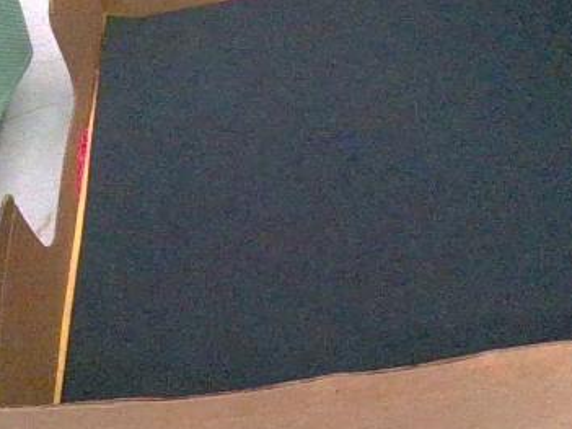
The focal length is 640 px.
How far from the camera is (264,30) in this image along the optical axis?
0.253 metres

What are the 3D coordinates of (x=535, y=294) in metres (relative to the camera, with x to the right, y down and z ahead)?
(0.064, 0.021, 0.167)

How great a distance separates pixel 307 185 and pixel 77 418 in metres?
0.105

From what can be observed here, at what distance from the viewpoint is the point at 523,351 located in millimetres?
111

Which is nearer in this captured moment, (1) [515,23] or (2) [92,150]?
(2) [92,150]

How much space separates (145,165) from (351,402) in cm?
11.8

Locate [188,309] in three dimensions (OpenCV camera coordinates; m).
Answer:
(-0.026, 0.025, 0.169)

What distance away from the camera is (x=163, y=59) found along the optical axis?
0.803 ft

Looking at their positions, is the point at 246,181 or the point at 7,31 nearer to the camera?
the point at 246,181

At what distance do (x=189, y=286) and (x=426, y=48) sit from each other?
12.9cm

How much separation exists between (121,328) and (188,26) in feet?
0.463

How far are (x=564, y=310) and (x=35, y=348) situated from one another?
0.131 m

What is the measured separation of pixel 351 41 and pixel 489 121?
6.4cm

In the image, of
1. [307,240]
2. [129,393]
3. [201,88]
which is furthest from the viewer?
[201,88]

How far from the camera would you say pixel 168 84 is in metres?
0.234

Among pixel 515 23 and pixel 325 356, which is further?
pixel 515 23

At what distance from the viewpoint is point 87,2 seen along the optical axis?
0.248m

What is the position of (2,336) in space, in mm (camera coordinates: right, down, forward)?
(-59, 25, 129)

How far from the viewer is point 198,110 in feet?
0.730

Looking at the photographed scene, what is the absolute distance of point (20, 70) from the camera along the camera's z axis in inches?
9.21

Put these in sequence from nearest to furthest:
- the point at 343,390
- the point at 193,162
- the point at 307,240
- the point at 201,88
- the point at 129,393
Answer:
1. the point at 343,390
2. the point at 129,393
3. the point at 307,240
4. the point at 193,162
5. the point at 201,88

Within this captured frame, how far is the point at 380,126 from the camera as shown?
212 mm

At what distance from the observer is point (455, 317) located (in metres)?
0.164
